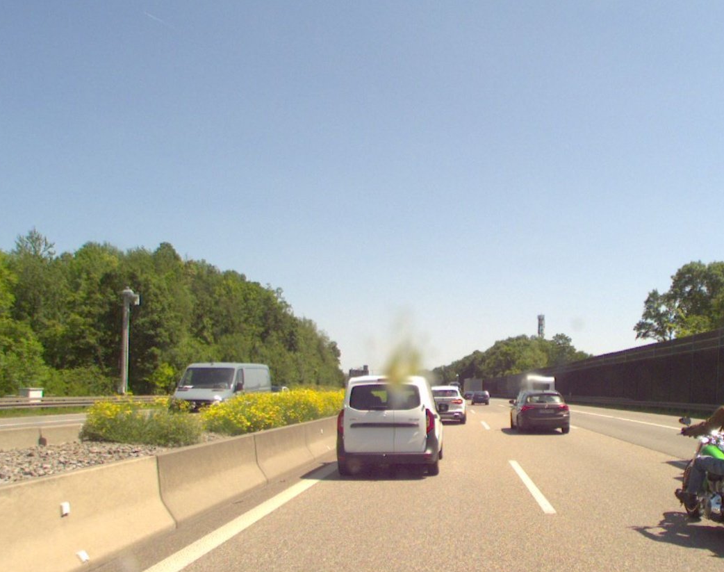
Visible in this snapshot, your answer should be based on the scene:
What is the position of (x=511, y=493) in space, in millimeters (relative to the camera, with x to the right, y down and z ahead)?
(2205, 3023, 9441)

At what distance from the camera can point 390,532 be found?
705cm

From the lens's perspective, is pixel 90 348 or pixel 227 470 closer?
pixel 227 470

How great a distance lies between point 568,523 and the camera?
7.12 m

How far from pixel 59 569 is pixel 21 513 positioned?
550 mm

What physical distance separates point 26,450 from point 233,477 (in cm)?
260

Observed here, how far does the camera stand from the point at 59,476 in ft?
20.0

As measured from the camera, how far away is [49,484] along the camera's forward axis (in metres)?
5.66

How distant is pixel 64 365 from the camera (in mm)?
62316

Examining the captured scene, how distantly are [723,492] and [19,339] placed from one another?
6141 cm

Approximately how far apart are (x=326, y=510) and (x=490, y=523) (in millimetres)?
2253

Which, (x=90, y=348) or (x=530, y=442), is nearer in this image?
(x=530, y=442)

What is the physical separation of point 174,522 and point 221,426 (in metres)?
5.46

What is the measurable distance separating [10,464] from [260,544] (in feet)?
9.21

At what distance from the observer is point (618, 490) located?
931cm

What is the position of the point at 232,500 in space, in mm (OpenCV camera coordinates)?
(-1752, 2917, 9171)

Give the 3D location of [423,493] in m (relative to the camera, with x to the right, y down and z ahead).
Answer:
(0.92, 3.05, 9.63)

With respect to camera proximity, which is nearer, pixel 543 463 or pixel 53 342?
pixel 543 463

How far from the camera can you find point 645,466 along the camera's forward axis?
1232 centimetres

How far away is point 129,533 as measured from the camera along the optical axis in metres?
6.55

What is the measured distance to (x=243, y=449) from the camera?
10444 mm

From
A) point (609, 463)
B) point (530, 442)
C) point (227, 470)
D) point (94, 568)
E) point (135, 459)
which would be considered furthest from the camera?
point (530, 442)

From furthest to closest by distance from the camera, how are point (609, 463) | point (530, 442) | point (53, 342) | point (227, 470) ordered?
point (53, 342)
point (530, 442)
point (609, 463)
point (227, 470)
